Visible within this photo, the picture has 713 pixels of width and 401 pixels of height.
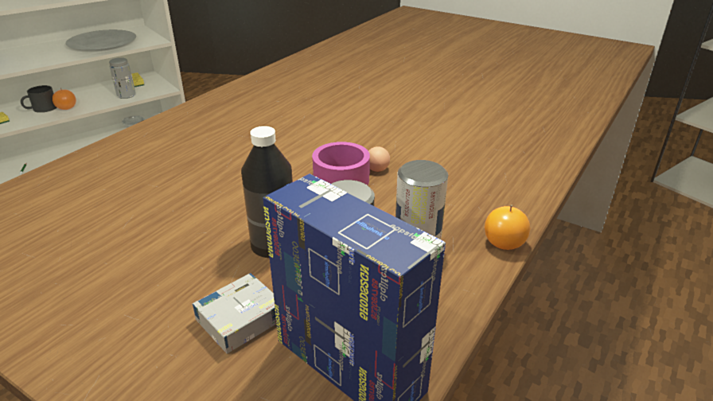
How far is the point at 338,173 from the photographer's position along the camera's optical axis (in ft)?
2.857

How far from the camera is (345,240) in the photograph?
1.536 feet

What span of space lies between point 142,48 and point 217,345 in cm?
186.6

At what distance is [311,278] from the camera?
20.63 inches

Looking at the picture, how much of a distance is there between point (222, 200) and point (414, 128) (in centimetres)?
42.2

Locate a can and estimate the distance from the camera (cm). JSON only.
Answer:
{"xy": [422, 196], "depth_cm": 70.1}

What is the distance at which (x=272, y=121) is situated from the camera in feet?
3.688

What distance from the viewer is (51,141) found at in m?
2.415

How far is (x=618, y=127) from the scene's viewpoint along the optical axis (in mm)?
1700

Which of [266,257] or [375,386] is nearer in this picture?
[375,386]

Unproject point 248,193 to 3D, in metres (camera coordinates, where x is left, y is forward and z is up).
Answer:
(0.139, 0.710, 0.009)

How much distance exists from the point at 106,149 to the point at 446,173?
2.159ft

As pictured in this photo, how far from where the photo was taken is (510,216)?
29.48 inches

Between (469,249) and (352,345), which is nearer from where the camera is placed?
(352,345)

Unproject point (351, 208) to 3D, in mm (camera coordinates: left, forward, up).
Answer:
(5, 509, -7)

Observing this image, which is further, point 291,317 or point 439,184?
point 439,184

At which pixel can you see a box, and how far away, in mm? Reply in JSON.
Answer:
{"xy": [236, 312], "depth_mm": 635}

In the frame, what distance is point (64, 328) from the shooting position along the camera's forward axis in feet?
2.129

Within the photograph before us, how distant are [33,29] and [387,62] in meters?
1.603
